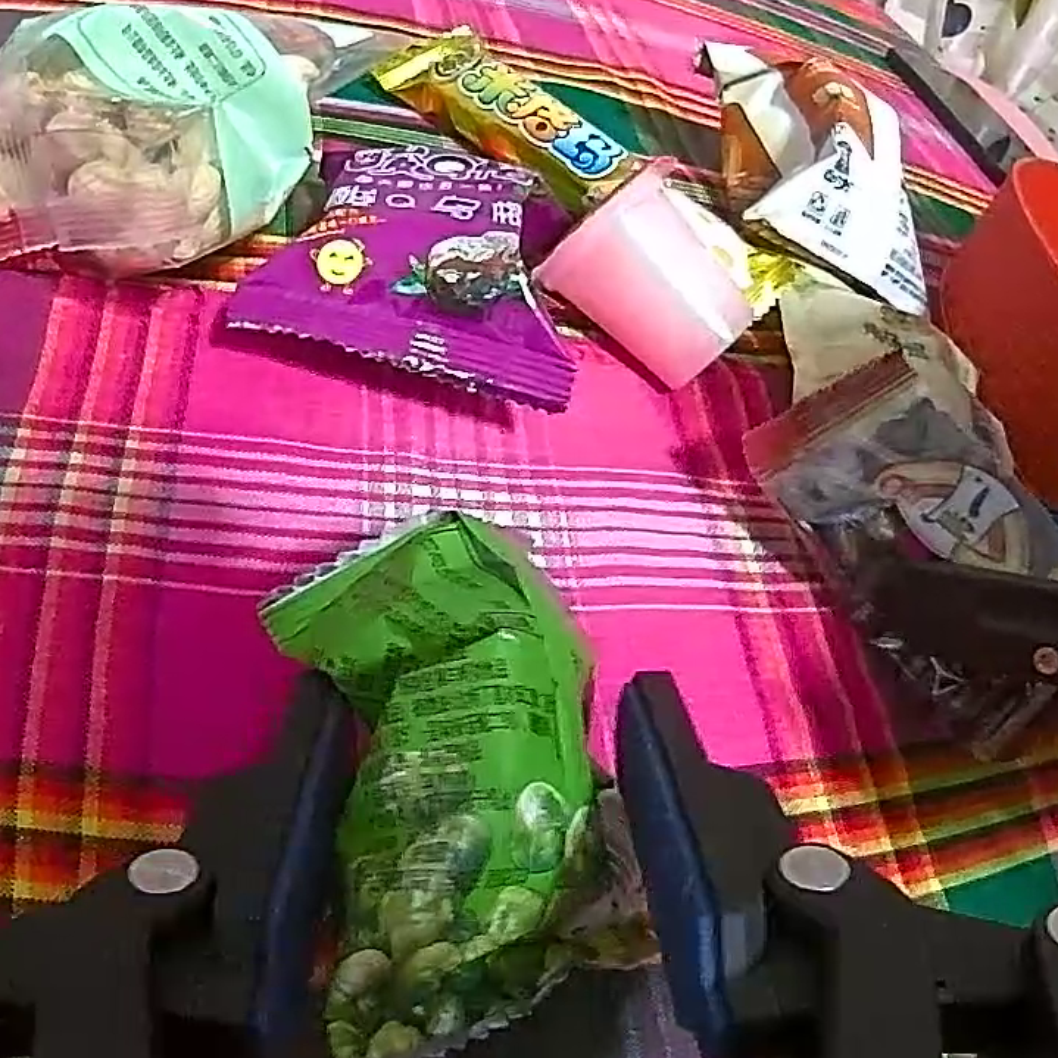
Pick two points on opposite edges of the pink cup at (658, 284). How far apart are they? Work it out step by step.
Real span ~ 4.2 cm
Edges: (594, 210), (719, 355)
Span in the image = sqrt((719 - 594)**2 + (355 - 210)**2) = 191 px
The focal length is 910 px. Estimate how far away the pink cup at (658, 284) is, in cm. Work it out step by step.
Distance from the camera = focal length * real span / span in the image = 910 * 4.2 / 191 = 20.0 cm
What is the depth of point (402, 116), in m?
0.257
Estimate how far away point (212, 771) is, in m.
0.124
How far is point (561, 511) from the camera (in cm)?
17.5
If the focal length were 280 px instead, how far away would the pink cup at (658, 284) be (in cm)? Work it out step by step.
Distance from the camera = focal length * real span / span in the image = 280 * 4.2 / 191 = 6.2 cm
